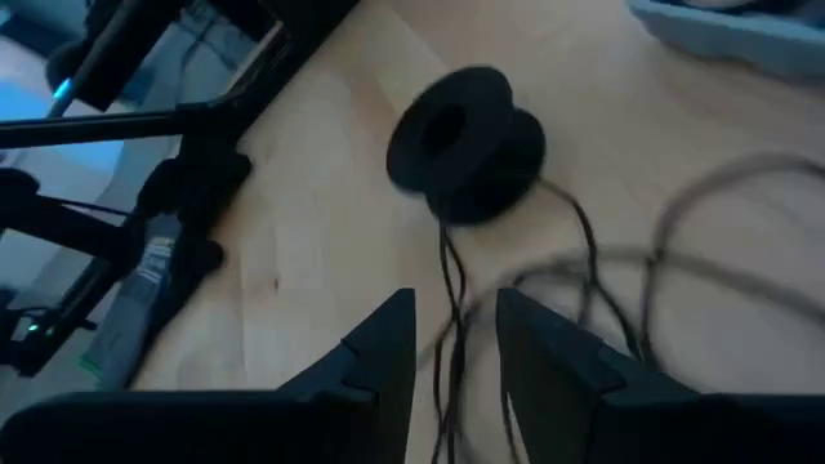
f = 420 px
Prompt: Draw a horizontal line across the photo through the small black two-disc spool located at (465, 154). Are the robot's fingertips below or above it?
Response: Below

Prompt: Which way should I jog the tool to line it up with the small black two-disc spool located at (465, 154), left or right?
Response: Right

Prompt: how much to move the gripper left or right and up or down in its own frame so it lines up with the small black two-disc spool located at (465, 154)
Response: Right: 1.0 cm, up: 2.6 cm

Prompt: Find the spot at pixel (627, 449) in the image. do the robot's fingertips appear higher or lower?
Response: Higher

